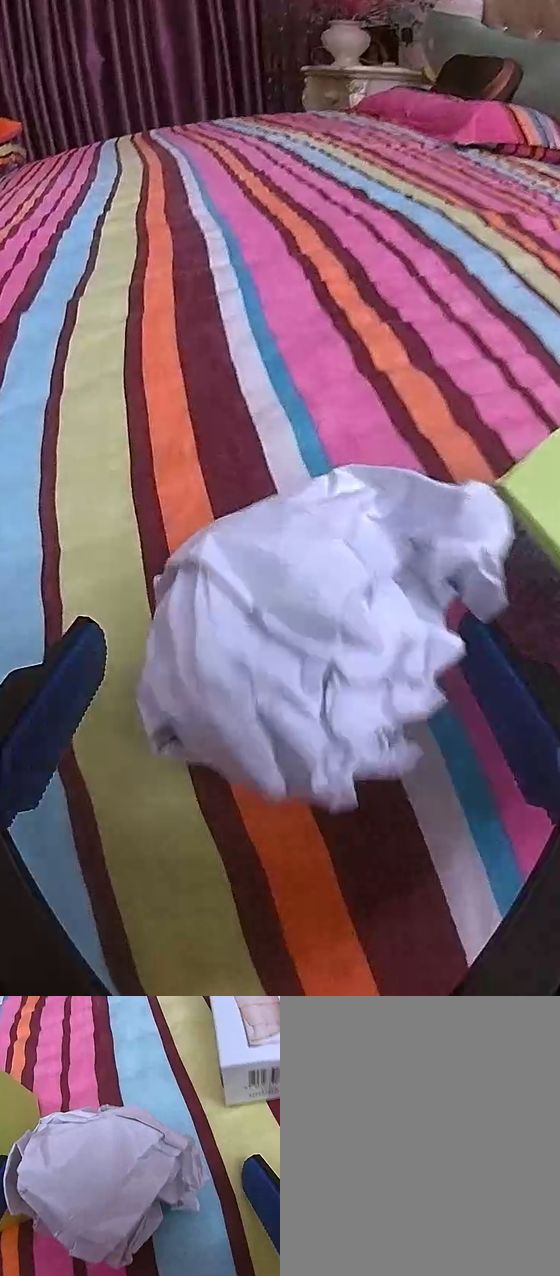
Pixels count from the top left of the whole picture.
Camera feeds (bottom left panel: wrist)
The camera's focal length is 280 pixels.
Question: Now find how far the spot at x=126, y=1210 is from the white carton @ x=262, y=1026. Report lengths in mm. No need to be exact. Return JSON.
Answer: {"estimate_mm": 91}

Question: From the camera's point of view, which is nearer: the spot at x=11, y=1047 or the spot at x=68, y=1134? Return JSON.
Answer: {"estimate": "spot at x=68, y=1134"}

Question: Depth to the spot at x=216, y=1019, please. Report lengths in mm. No need to be exact. Return JSON.
Answer: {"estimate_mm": 114}

Question: Quick one: depth of the white carton @ x=262, y=1026 (mm)? No need to be exact. Return JSON.
Answer: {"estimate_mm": 103}

Question: From this vantage point, how far off is the spot at x=213, y=1229 (mm)? No need to be exact. Return JSON.
Answer: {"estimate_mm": 110}

Question: Distance, the spot at x=159, y=1193 to the spot at x=11, y=1047 (mm)? No need to be exact. Return JSON.
Answer: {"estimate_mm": 206}

Question: what is distance of the spot at x=126, y=1210 to the camera
Report lengths in mm. No need to be exact. Return JSON.
Answer: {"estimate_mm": 90}

